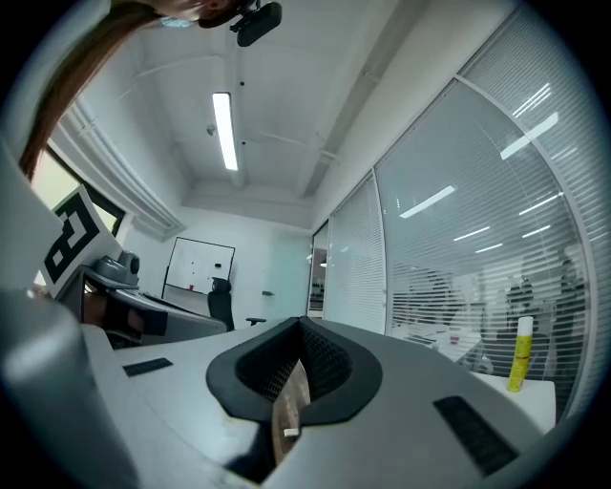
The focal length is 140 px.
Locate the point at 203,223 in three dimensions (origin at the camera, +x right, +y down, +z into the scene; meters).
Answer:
(-2.097, -0.447, 2.632)

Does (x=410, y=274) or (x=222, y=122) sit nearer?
(x=410, y=274)

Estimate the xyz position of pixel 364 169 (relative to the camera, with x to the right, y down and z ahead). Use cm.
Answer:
(68.1, -87.2, 147.8)

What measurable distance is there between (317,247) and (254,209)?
1.600 metres

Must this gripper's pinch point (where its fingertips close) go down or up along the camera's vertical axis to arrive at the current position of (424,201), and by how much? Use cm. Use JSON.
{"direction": "up", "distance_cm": 33.5}

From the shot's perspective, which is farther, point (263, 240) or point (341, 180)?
point (263, 240)

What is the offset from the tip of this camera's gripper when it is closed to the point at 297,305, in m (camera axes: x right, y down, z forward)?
(-0.134, 1.087, 2.529)

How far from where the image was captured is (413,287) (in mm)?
728

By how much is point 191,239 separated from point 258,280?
1478mm

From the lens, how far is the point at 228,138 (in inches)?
58.77

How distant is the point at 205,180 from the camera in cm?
288.0

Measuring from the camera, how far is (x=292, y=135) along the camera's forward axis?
2086 mm

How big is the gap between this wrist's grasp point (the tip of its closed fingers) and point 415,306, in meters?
0.921

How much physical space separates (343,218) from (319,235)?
44.00 inches

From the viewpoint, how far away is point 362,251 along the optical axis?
1.339 m

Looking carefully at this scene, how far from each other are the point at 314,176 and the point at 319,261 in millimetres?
1835

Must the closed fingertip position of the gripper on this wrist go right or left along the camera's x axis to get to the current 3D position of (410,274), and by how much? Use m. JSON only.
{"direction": "right", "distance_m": 0.665}

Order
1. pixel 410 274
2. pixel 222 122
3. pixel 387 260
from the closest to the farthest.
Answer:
1. pixel 410 274
2. pixel 387 260
3. pixel 222 122

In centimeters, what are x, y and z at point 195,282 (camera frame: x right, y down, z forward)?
(-188.1, 63.2, 209.6)

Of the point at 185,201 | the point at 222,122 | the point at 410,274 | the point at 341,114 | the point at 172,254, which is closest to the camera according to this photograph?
the point at 410,274

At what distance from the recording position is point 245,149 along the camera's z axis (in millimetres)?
2289

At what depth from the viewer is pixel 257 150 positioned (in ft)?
7.635

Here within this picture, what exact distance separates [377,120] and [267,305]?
3.214m

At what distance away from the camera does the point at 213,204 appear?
110.29 inches

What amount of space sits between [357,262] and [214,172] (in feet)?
11.033

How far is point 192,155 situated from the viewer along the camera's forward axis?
2191 mm

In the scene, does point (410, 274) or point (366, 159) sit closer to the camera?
point (410, 274)
